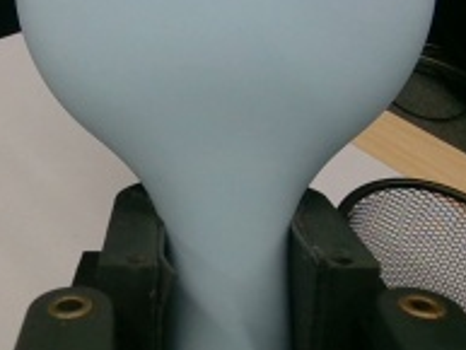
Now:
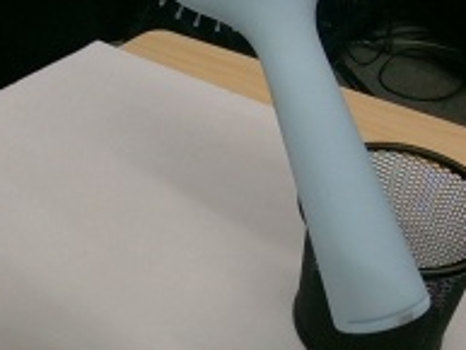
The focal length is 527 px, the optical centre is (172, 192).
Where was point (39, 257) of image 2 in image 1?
[25, 230]
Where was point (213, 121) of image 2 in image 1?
hidden
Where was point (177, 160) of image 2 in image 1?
hidden
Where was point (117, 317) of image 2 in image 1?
hidden
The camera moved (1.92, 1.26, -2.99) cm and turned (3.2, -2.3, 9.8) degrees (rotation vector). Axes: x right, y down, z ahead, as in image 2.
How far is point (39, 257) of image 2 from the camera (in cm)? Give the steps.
In image 1: (25, 230)
Lens distortion: small
Without the rotation = (25, 230) rotated by (-3.2, 2.3, -9.8) degrees = (58, 282)
Disparity in y = 282 - 257 = 25 px
Pixels from centre = 282 - 192 = 90 px
Depth = (focal length * move down - pixels from centre * move ahead) / disparity = (527 * 1.26 - 90 * (-2.99)) / 25 = (664.02 - (-269.1)) / 25 = 933.12 / 25 = 37.3 cm
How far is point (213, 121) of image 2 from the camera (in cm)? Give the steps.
In image 1: hidden, so can't triangulate
Depth: about 47.7 cm
